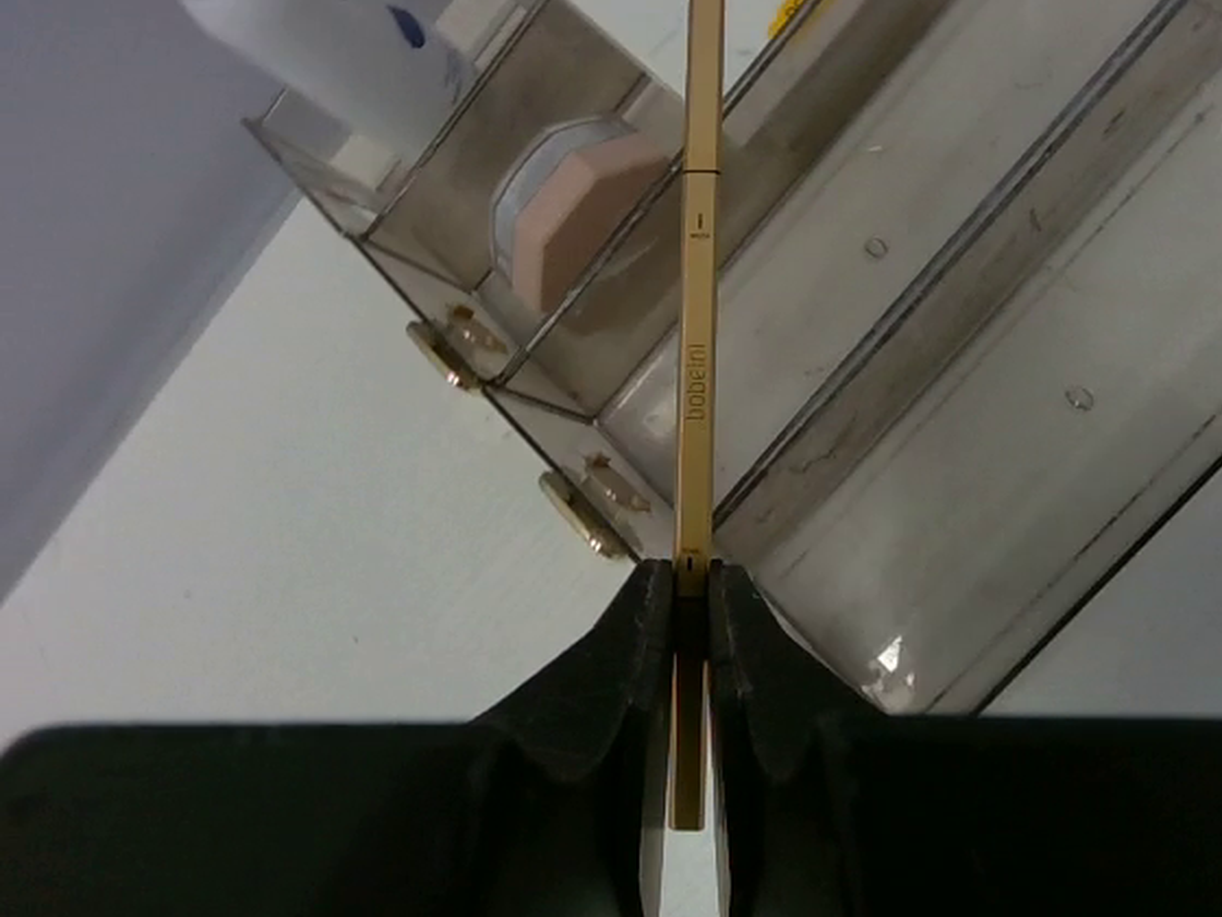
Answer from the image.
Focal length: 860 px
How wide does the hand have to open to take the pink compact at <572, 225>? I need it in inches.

Approximately 1.5 inches.

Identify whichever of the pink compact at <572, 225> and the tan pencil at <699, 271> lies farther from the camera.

The pink compact is further.

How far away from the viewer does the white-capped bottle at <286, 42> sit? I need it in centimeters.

It's 24.1 centimeters away.

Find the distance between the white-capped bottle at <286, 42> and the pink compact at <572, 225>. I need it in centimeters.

Roughly 9.4 centimeters.

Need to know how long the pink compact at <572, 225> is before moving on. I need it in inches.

close to 2.4 inches

